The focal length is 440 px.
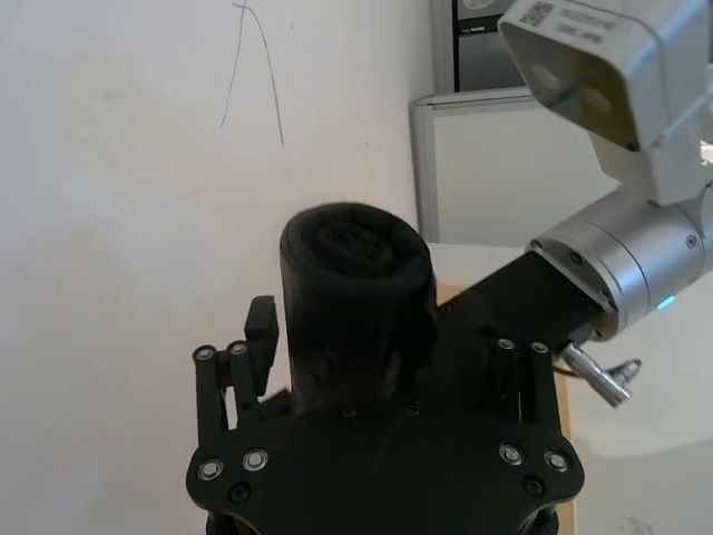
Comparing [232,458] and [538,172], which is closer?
[232,458]

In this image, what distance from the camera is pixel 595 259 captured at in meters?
0.181

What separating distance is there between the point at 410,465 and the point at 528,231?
795 mm

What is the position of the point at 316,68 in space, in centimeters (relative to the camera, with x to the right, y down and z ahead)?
(-3.7, -19.4, 42.3)

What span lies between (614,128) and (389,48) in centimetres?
57.8

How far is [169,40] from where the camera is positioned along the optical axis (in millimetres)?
249

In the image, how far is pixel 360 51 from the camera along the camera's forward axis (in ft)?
1.727

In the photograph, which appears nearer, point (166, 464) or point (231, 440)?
point (231, 440)

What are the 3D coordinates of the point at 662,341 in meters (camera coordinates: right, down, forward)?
(0.384, 0.091, 0.542)

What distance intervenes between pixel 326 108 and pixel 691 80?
0.379 m

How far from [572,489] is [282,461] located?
7.1cm

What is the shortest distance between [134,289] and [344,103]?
1.105ft

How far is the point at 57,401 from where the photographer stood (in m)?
0.207

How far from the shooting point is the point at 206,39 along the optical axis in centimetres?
27.7

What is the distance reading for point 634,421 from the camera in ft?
1.463

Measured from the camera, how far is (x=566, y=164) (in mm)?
752

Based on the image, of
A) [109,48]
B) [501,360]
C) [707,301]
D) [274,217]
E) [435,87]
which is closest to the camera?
[501,360]

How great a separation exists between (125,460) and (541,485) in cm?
23.4

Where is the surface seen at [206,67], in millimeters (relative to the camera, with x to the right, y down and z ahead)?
(-96, -130, 280)

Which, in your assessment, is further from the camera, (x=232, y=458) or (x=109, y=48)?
(x=109, y=48)

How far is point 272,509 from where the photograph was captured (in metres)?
0.100

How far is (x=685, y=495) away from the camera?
0.377 meters

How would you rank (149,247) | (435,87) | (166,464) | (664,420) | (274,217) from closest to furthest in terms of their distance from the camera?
(149,247)
(166,464)
(274,217)
(664,420)
(435,87)
